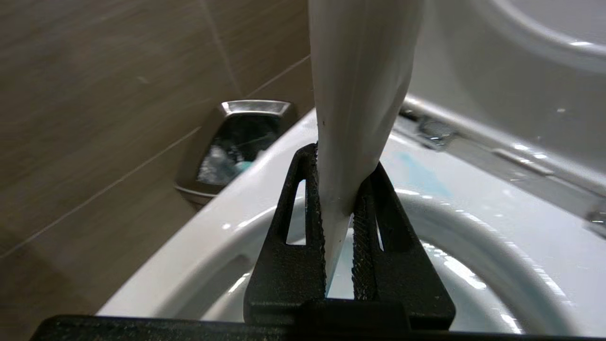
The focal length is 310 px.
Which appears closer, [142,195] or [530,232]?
[530,232]

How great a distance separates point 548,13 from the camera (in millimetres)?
181

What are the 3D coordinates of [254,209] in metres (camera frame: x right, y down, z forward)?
(-0.047, 0.036, 0.286)

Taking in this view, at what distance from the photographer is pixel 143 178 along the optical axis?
0.582 m

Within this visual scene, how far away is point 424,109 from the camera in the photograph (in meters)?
0.268

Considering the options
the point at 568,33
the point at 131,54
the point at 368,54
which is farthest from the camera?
the point at 131,54

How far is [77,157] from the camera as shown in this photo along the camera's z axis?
487 mm

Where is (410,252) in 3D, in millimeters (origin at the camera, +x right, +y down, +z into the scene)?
(28, 22, 79)

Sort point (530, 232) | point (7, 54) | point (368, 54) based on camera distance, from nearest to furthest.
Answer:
1. point (368, 54)
2. point (530, 232)
3. point (7, 54)

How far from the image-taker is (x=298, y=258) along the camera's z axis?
7.9 centimetres

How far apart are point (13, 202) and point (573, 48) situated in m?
0.672

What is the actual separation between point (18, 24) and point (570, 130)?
58.5cm

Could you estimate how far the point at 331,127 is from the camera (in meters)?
0.079

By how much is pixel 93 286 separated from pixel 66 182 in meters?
0.258

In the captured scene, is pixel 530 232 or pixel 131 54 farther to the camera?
pixel 131 54

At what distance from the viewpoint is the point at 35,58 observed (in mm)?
401

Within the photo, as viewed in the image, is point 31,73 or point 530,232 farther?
point 31,73

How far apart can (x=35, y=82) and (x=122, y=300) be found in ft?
1.179

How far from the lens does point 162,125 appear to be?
1.834 ft

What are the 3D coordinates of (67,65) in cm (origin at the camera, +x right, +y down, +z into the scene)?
(-33.8, -14.9, 42.7)

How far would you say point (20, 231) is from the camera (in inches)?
18.95

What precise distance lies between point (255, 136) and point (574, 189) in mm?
505

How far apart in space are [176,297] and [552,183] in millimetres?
309
